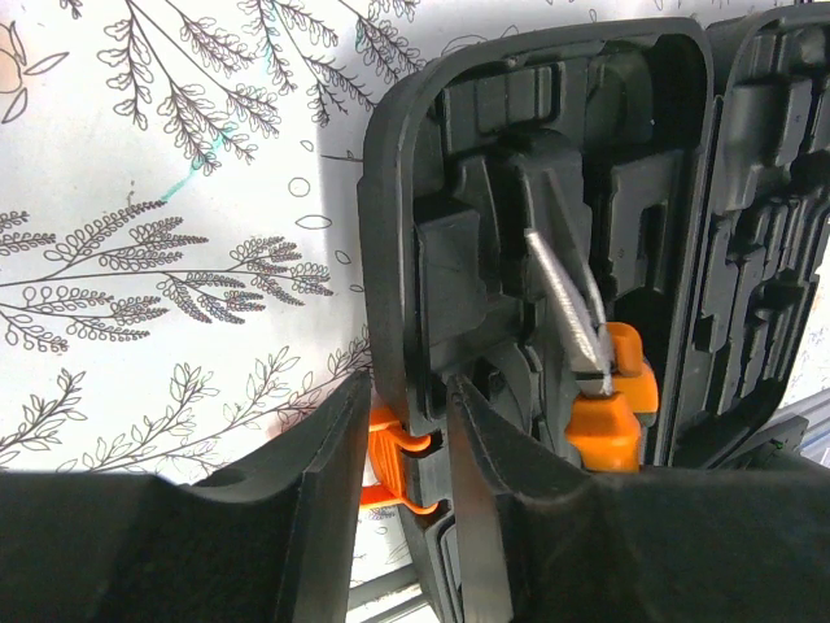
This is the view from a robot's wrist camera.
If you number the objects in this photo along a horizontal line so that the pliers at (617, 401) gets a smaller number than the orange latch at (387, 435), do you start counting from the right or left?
right
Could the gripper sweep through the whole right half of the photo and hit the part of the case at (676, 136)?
yes
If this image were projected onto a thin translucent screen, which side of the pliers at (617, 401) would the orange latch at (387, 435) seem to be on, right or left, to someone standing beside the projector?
left
